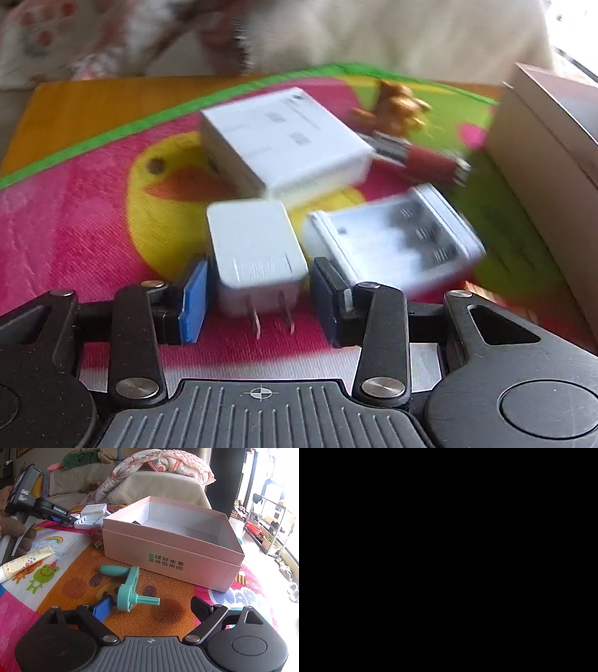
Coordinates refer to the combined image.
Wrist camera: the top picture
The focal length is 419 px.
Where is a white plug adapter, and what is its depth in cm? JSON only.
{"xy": [258, 263], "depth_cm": 13.7}
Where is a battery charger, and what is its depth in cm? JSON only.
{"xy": [397, 239], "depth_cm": 18.1}
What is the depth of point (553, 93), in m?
0.245
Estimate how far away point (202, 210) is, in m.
0.196
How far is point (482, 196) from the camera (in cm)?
23.0
